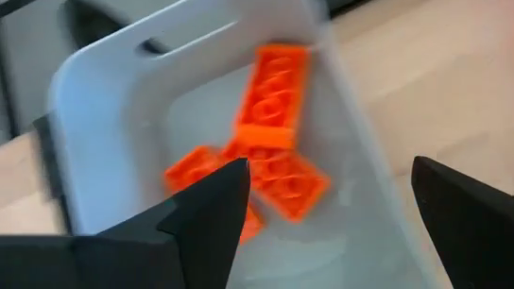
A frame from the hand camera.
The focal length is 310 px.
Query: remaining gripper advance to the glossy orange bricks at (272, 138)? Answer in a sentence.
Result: Measured along the approach axis, the fingertips are short of the glossy orange bricks at (272, 138) by 6.4 cm.
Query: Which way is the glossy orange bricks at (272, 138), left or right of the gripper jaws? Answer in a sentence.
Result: For alignment with the glossy orange bricks at (272, 138), the direction of travel is left.
